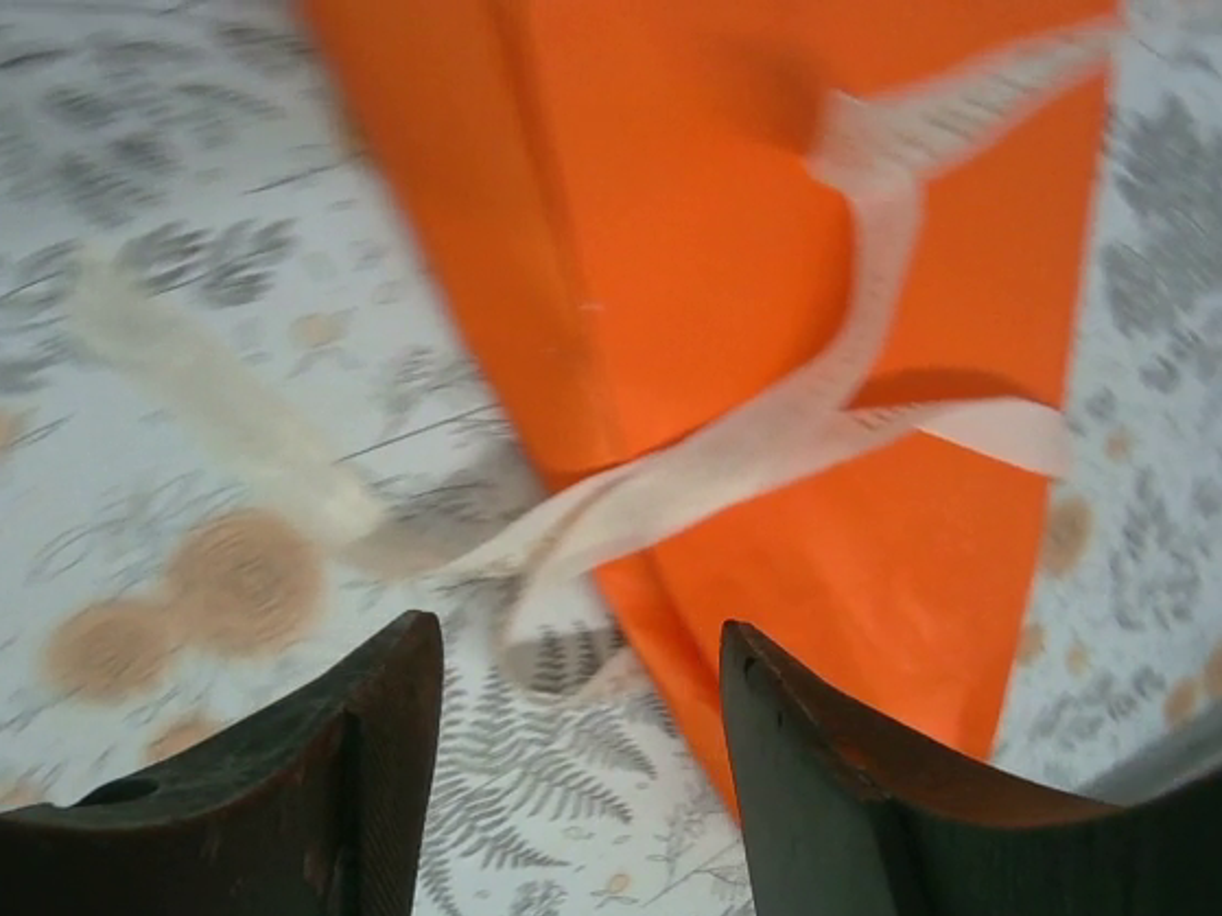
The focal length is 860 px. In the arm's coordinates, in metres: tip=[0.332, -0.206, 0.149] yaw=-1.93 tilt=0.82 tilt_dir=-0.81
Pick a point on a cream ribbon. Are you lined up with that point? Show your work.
Cream ribbon: pixel (888, 143)
Spot straight below the gripper: (399, 527)
Error right in the picture ≈ 0.158 m
Error up in the picture ≈ 0.126 m
Picture right, in the arm's axes = (cos(yaw), sin(yaw)) = (cos(-1.93), sin(-1.93)) = (-0.352, -0.936)
Picture up, in the arm's axes = (-sin(yaw), cos(yaw)) = (0.936, -0.352)
Move = error right × picture right + error up × picture up = 0.158 × (-0.352, -0.936) + 0.126 × (0.936, -0.352) = (0.062, -0.192) m
Target = tip + move = (0.332, -0.206) + (0.062, -0.192) = (0.394, -0.398) m
Length of the move = √(0.062² + (-0.192)²) = 0.202 m
Lined up (within 0.02 m)? 0.202 ≥ 0.02, so no
